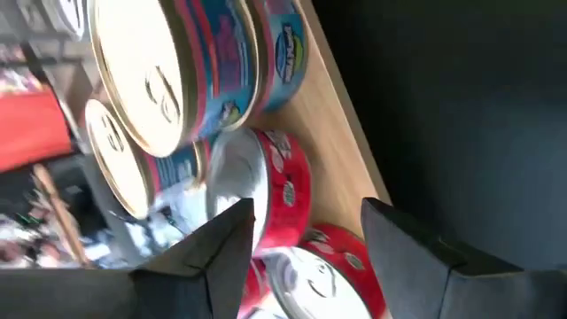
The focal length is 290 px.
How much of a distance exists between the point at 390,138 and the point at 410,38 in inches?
2.56

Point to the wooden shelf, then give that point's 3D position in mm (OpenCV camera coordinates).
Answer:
(341, 155), at (35, -4, 178)

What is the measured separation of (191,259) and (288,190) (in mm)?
106

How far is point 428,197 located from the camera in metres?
0.20

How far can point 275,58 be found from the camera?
147 millimetres

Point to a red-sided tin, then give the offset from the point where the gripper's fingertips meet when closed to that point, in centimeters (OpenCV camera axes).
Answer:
[269,191], offset (-1.9, -0.3, 4.8)

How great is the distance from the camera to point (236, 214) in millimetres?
87

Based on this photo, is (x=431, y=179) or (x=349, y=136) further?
(x=431, y=179)

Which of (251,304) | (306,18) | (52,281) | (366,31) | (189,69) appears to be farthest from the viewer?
(251,304)

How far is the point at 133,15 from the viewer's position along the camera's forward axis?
12.2 cm

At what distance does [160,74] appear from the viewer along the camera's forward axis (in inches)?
4.87

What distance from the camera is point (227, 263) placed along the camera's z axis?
0.07 meters

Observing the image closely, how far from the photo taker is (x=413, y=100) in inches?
7.13

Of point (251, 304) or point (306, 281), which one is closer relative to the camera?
point (306, 281)

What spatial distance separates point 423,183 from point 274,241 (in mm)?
110

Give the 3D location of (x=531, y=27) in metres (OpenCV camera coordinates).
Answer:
(0.116, -0.064, 0.134)

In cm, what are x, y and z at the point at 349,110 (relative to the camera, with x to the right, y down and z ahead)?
(3.8, -3.1, 17.0)

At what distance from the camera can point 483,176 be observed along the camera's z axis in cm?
17.0

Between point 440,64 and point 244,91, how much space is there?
115 mm
